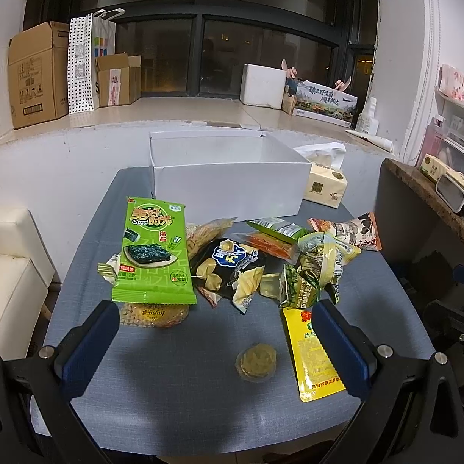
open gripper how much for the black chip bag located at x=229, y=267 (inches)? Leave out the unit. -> 3.4
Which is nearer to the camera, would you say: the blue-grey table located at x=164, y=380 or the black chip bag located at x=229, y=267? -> blue-grey table
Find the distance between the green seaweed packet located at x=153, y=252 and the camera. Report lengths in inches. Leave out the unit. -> 9.1
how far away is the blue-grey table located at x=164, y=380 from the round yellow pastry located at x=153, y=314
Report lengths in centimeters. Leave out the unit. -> 7.7
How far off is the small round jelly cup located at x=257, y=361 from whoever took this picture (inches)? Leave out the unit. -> 8.9
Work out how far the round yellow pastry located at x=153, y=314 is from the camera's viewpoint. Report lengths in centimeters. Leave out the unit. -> 24.7
